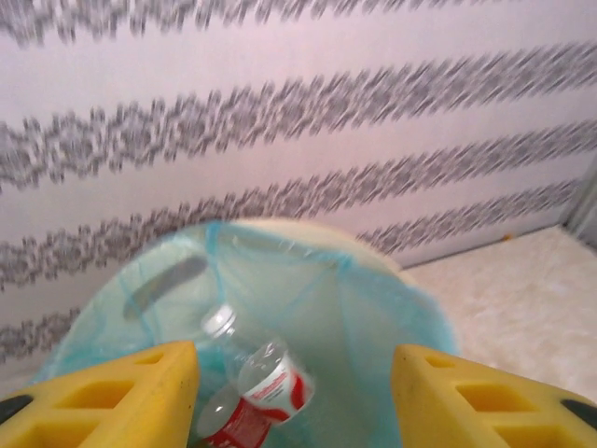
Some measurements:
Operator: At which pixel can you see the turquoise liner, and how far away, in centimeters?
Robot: (373, 308), 29.6cm
